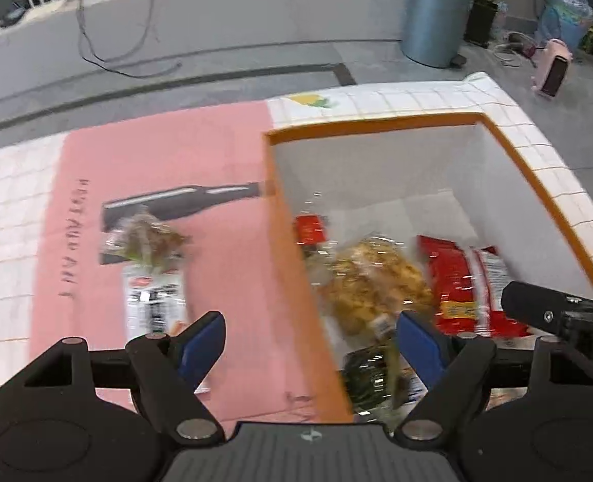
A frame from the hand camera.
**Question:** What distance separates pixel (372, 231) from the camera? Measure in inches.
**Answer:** 14.3 in

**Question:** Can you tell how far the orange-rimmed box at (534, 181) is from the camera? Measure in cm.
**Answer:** 26.6 cm

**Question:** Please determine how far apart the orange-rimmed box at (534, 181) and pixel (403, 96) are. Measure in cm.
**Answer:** 28.9 cm

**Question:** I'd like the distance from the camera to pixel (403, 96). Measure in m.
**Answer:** 0.505 m

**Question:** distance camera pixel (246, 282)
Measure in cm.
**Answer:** 33.2 cm

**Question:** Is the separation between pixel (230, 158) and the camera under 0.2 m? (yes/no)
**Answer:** No

